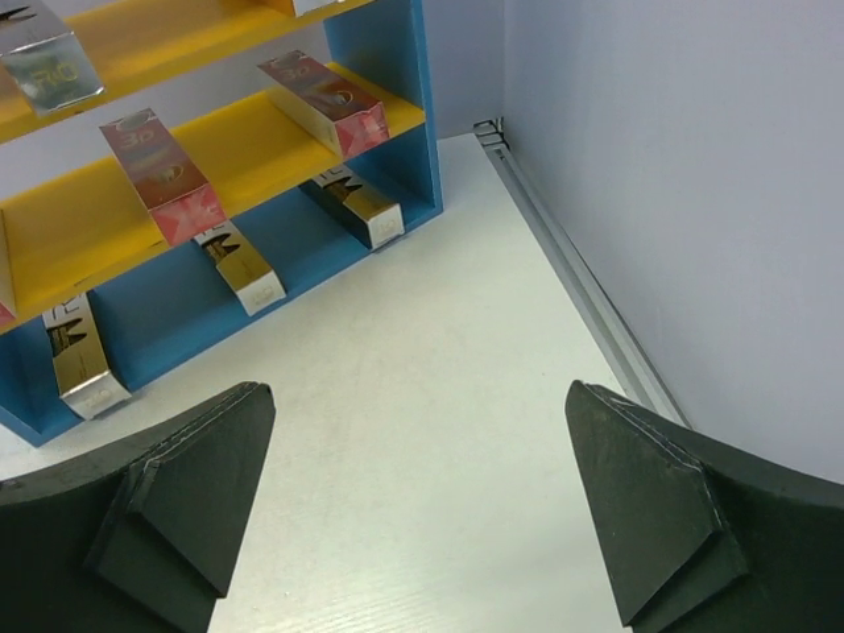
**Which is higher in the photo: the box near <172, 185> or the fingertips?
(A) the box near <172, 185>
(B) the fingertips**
(A)

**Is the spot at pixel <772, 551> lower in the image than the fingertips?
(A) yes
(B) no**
(A)

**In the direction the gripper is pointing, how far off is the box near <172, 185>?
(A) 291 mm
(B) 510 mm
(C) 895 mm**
(A)

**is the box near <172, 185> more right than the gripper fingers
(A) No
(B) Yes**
(A)

